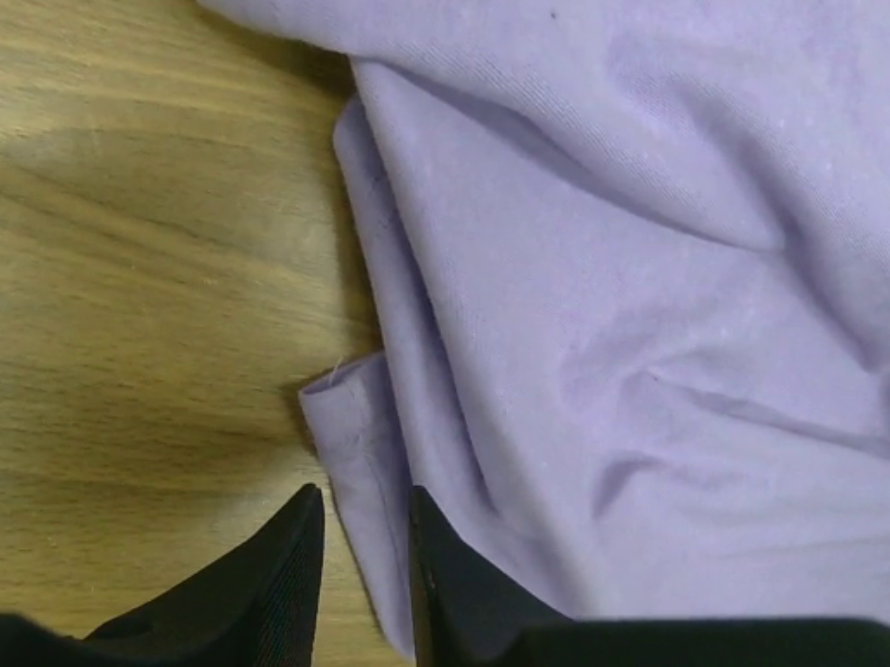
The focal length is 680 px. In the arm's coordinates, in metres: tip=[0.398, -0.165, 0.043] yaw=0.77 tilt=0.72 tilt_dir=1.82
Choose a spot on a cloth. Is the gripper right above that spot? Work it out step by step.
Cloth: at (645, 209)
Spot straight below the gripper: (324, 465)
Gap right in the picture ≈ 0.092 m
Gap up in the picture ≈ 0.064 m
Picture right, in the arm's axes = (cos(yaw), sin(yaw)) = (cos(0.77), sin(0.77)) = (0.718, 0.696)
Picture up, in the arm's axes = (-sin(yaw), cos(yaw)) = (-0.696, 0.718)
Move = gap right × picture right + gap up × picture up = 0.092 × (0.718, 0.696) + 0.064 × (-0.696, 0.718) = (0.022, 0.110) m
Goal = tip + move = (0.398, -0.165) + (0.022, 0.110) = (0.420, -0.055) m
Distance to move = √(0.022² + 0.110²) = 0.112 m
Lined up (within 0.02 m)? 0.112 ≥ 0.02, so no
